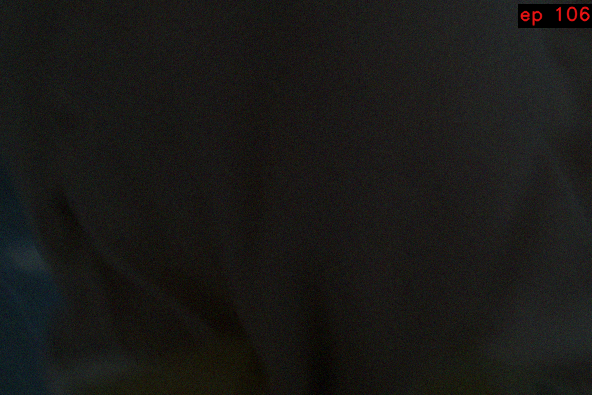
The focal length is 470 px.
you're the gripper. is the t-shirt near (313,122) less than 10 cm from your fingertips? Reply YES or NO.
YES.

